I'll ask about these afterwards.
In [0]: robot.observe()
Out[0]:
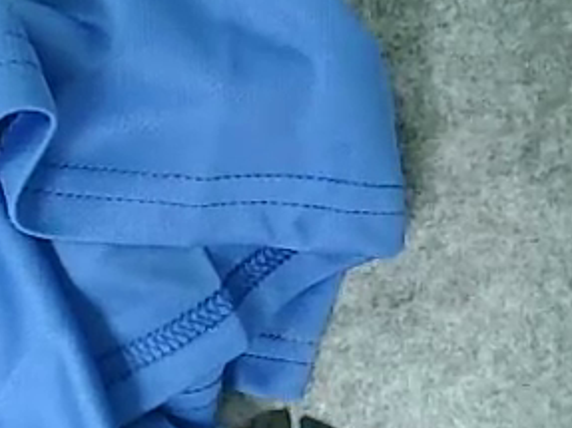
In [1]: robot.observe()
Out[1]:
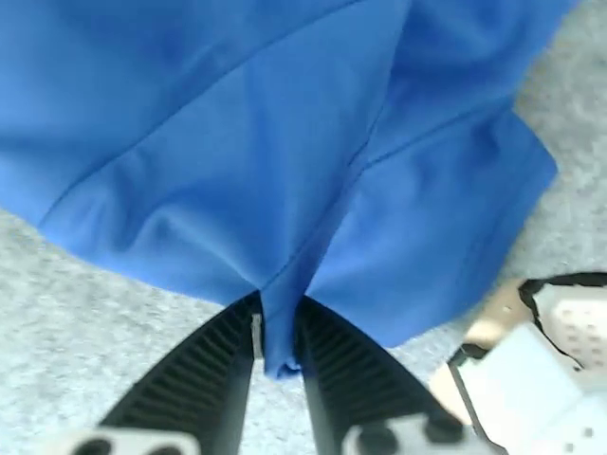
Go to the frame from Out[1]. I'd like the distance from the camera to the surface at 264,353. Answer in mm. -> 124 millimeters
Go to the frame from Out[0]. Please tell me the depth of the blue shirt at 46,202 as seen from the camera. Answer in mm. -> 207 millimeters
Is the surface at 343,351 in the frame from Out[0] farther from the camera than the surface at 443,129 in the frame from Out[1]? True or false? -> true
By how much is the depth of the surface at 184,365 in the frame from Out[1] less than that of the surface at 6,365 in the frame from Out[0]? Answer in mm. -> 121 millimeters
